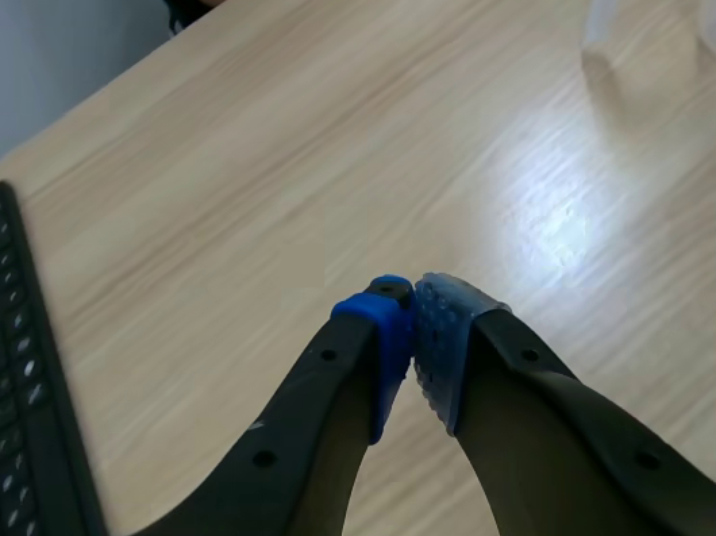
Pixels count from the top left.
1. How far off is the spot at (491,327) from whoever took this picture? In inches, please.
about 3.7 inches
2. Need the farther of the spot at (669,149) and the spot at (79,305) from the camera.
the spot at (79,305)
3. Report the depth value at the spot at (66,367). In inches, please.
about 12.2 inches
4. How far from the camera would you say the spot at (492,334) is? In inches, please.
about 3.6 inches
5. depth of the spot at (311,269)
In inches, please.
about 11.5 inches
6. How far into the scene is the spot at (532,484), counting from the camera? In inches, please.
about 3.1 inches
